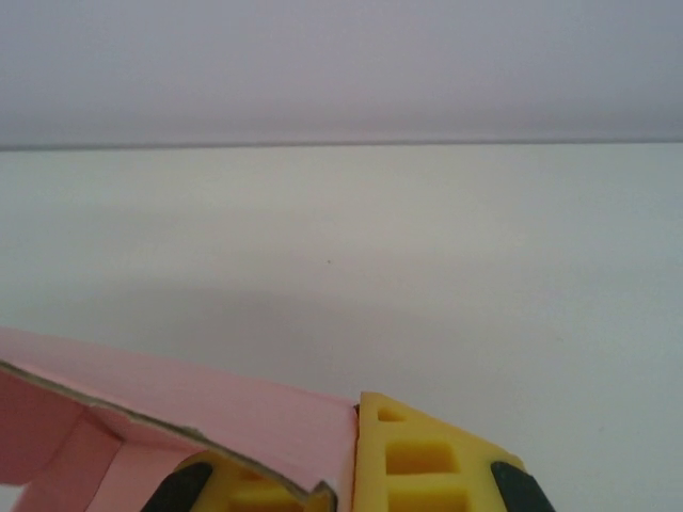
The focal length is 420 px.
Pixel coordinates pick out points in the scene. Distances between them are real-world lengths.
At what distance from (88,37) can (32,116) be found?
148 mm

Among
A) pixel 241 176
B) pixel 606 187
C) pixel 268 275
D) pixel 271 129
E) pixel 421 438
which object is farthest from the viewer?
pixel 271 129

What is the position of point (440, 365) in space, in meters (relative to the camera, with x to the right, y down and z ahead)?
(0.057, 0.064, 0.243)

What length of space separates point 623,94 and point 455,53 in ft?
0.58

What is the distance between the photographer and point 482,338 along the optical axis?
0.831ft

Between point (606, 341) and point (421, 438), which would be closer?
point (421, 438)

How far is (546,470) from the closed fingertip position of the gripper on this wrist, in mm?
156

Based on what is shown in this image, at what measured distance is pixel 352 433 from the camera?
0.240ft

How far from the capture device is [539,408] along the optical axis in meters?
0.22

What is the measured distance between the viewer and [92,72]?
1.508 feet

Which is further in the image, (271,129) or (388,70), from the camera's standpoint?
(271,129)

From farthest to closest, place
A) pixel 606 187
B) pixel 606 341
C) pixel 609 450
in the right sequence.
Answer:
pixel 606 187, pixel 606 341, pixel 609 450

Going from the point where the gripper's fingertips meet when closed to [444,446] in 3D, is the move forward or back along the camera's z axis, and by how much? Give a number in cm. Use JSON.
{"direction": "back", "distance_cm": 2.5}

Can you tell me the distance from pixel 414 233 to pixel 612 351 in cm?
15.2

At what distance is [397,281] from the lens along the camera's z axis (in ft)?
0.96

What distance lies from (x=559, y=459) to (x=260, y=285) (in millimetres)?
207

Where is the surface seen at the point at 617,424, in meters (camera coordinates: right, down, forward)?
(0.140, 0.086, 0.210)

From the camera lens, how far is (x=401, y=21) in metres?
0.39

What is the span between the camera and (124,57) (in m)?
0.44

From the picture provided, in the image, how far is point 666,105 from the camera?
0.42 m

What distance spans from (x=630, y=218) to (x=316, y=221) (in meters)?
0.25

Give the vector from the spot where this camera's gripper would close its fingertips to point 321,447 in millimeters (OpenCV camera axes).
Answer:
(-5, -4, -25)

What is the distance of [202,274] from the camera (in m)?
0.31

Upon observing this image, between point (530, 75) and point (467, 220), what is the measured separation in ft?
0.63

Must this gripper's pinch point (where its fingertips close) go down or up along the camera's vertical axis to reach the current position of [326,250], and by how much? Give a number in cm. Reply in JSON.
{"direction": "up", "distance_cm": 4.0}

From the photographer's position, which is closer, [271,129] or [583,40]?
[583,40]

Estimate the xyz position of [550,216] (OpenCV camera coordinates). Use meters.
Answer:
(0.164, -0.031, 0.329)
